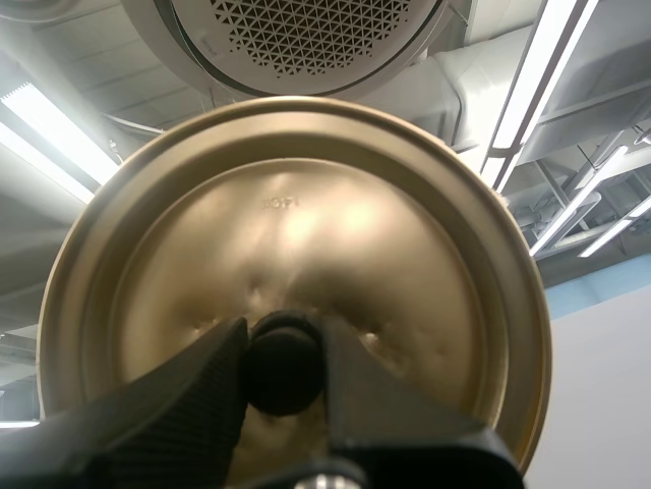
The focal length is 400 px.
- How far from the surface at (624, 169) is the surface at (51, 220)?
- It's about 14.8 feet.
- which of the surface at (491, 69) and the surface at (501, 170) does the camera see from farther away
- The surface at (501, 170) lies farther out.
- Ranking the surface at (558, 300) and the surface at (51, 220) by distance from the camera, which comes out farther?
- The surface at (558, 300) is further.
